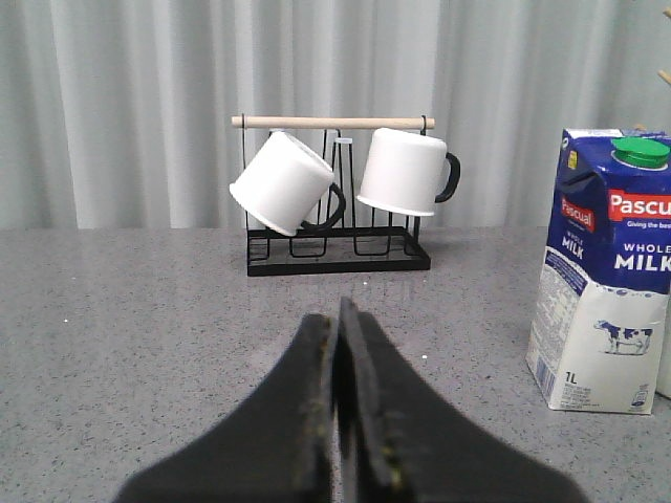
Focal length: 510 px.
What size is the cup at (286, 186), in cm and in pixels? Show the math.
Actual span ≈ 12.4 cm
Edge pixels: (253, 159), (333, 224)
Span in pixels = sqrt((333 - 253)^2 + (224 - 159)^2) = 103 px
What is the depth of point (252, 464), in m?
0.061
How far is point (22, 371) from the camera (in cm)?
42.4
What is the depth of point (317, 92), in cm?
73.8
